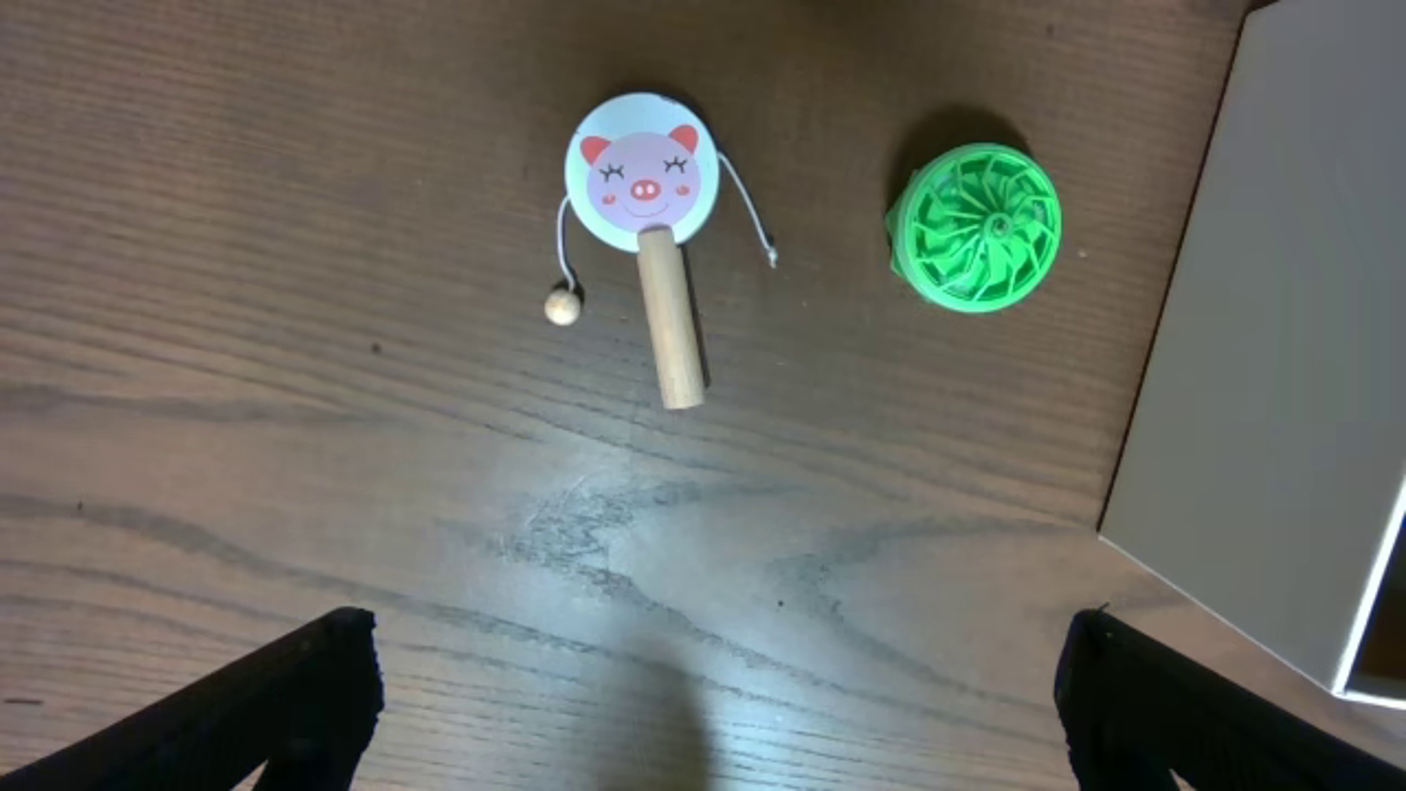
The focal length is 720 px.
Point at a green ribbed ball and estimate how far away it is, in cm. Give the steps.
Position in the image: (978, 225)
Opposite edges: (930, 302), (1023, 153)
Apparent size = sqrt((1023 - 930)**2 + (302 - 153)**2) = 176 px
Physical size ~ 5.2 cm
Depth = focal length * physical size / apparent size = 720 * 5.2 / 176 = 21.3 cm
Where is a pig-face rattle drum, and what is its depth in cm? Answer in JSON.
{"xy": [644, 190], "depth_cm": 23.0}
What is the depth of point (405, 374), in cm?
25.0
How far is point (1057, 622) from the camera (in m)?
0.273
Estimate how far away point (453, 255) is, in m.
0.243
